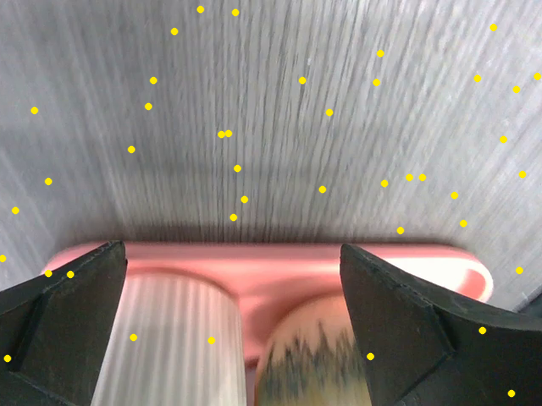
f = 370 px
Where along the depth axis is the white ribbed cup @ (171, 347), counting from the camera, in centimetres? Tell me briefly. Seen from the camera, the white ribbed cup @ (171, 347) lies at a depth of 14.2 cm.
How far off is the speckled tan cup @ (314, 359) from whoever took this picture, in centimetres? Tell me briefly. The z-distance from the camera to the speckled tan cup @ (314, 359) is 16.1 cm.
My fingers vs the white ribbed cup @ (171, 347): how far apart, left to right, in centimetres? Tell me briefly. Measured left/right from the fingertips, the white ribbed cup @ (171, 347) sits 2.3 cm to the left.
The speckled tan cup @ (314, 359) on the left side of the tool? No
